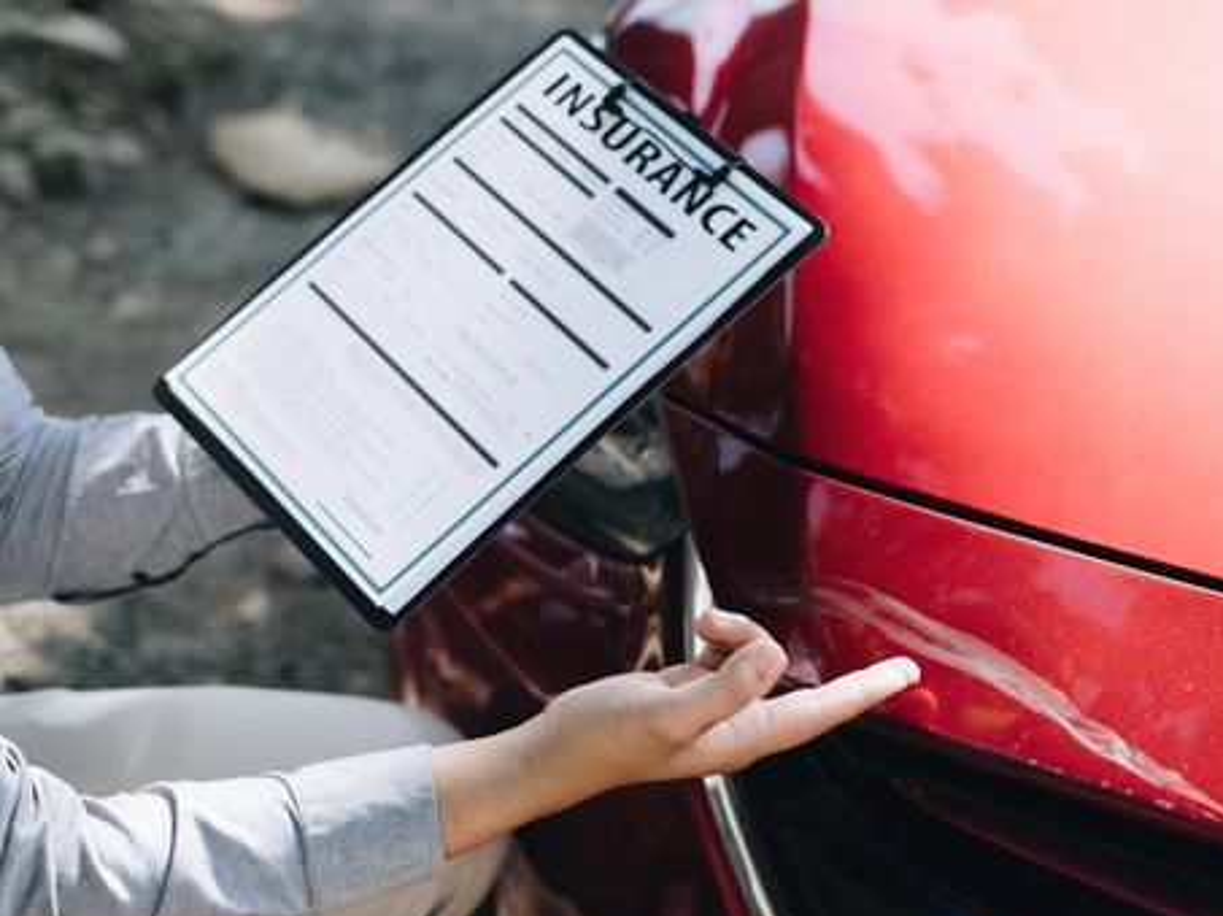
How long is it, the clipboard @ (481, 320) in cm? 30 cm
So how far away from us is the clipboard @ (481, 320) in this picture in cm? 122 cm
